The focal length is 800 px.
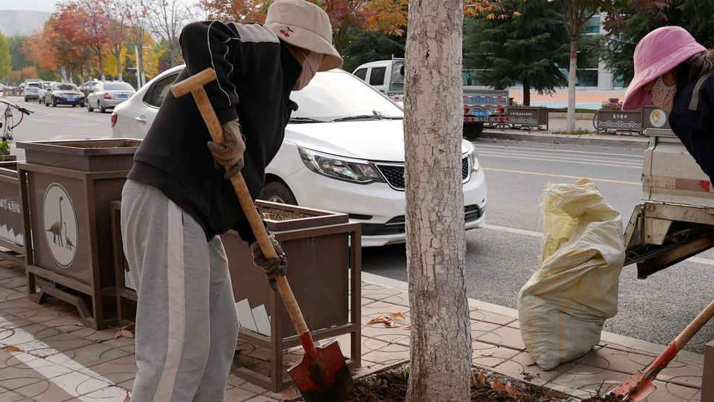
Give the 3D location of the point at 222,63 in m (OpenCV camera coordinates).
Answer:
(-0.46, -0.47, 2.87)

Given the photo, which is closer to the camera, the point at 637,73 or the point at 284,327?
the point at 637,73

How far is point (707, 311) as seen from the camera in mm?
2988

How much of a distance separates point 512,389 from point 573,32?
19.3 m

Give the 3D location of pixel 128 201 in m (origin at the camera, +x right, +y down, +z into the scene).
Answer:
(-0.81, 0.01, 2.99)

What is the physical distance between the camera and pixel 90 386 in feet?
13.8

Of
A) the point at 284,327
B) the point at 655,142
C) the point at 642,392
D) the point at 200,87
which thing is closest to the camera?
the point at 200,87

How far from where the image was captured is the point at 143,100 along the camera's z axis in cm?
855

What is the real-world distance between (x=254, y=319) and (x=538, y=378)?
1.52 m

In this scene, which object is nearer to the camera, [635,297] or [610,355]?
[610,355]

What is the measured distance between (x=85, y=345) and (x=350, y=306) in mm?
1663

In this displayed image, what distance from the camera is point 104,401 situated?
3.99m

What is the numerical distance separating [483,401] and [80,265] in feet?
9.37

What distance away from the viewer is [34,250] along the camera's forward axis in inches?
231

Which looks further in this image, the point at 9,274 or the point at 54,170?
the point at 9,274

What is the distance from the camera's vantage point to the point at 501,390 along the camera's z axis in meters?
3.95

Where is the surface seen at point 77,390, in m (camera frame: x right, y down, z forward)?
(-1.39, 0.96, 4.14)

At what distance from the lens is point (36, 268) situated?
581cm

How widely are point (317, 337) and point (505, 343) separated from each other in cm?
124

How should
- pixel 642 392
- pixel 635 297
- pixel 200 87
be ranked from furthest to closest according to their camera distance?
1. pixel 635 297
2. pixel 642 392
3. pixel 200 87

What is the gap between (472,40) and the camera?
30.3 m

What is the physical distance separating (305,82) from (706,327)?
3418mm

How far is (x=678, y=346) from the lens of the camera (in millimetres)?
3150
